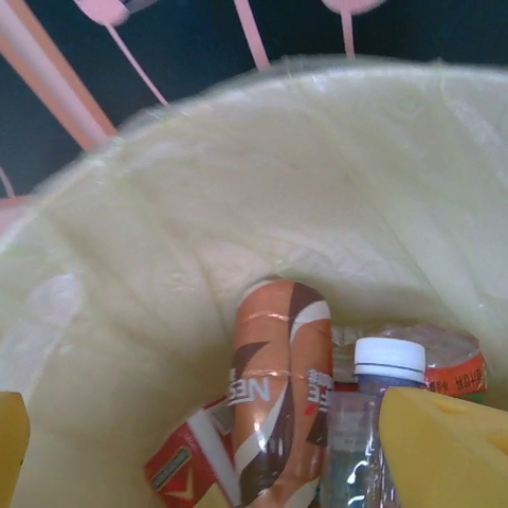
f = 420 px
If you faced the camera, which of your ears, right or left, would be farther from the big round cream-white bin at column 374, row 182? Right
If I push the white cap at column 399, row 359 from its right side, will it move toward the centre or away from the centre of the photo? Toward the centre
